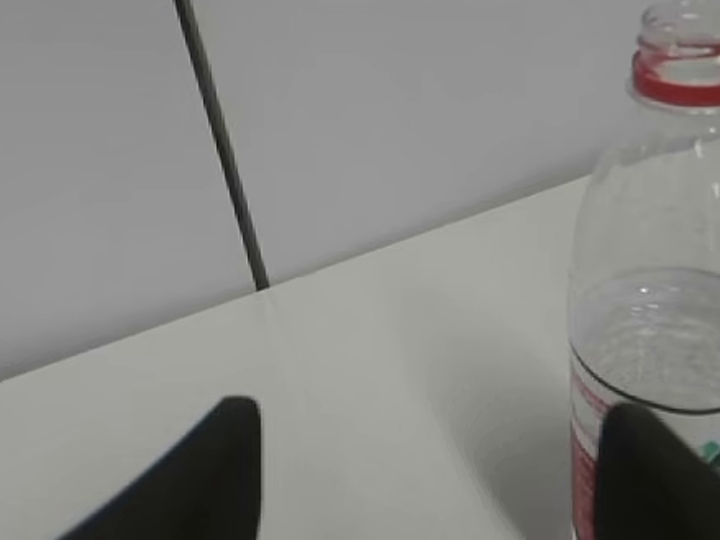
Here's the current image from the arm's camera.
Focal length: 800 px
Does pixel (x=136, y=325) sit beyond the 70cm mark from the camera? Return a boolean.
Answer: false
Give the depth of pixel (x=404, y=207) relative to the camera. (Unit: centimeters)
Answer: 51.1
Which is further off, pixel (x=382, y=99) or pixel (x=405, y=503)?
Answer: pixel (x=382, y=99)
